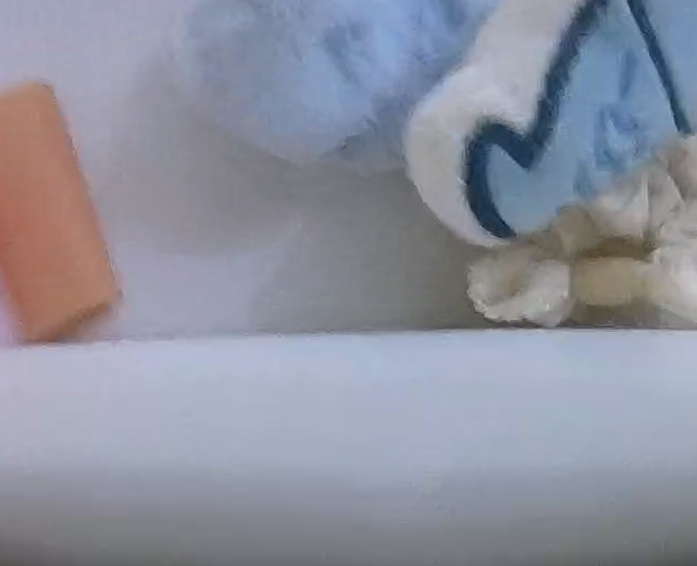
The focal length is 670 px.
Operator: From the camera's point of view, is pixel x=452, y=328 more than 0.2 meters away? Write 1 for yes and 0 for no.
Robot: 0
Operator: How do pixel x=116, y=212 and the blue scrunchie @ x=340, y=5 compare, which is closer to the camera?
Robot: the blue scrunchie @ x=340, y=5
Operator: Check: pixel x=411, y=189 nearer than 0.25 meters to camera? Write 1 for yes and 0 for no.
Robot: 1
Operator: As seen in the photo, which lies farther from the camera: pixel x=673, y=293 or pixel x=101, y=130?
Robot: pixel x=101, y=130
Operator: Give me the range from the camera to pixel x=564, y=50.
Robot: approx. 0.083 meters
